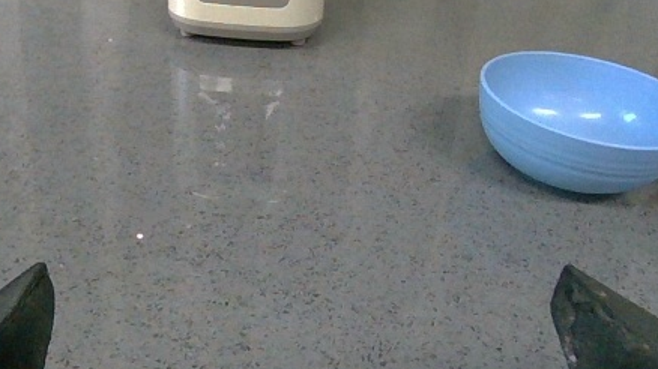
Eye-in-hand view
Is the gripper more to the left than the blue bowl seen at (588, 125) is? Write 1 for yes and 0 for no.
1
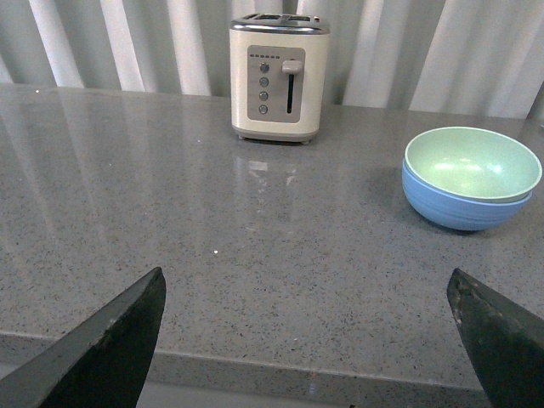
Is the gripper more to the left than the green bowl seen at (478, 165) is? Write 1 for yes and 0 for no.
1
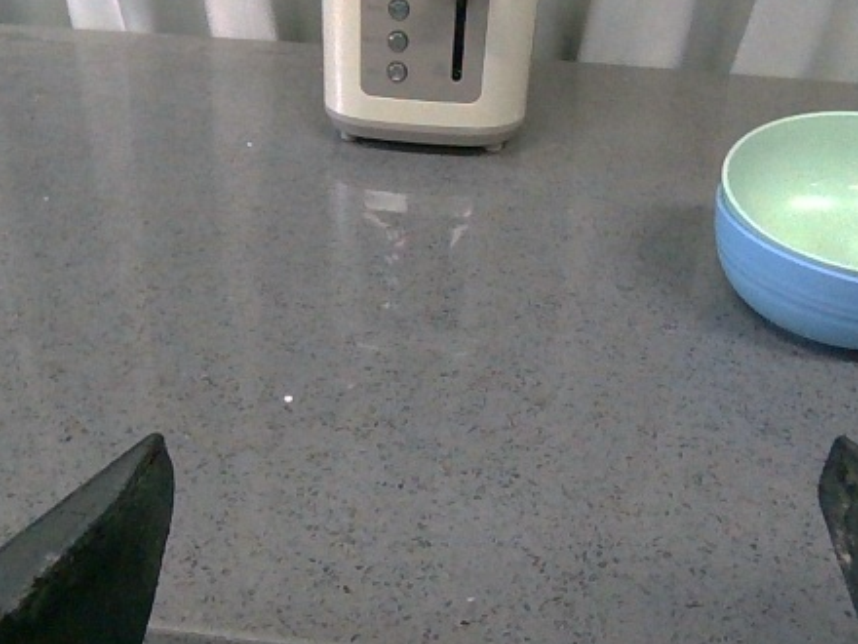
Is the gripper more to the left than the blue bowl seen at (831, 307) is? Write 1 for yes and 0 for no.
1
